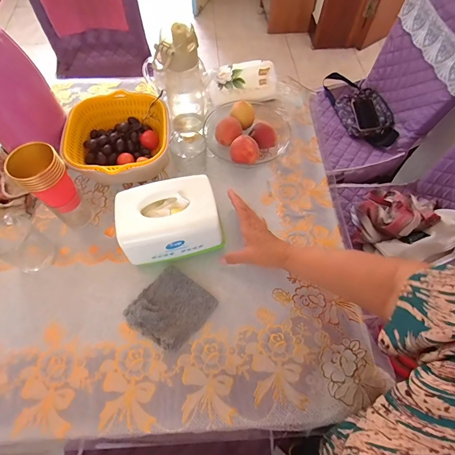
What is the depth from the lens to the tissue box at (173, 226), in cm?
53.1
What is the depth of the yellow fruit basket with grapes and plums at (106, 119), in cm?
62.2
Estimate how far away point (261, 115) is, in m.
0.636
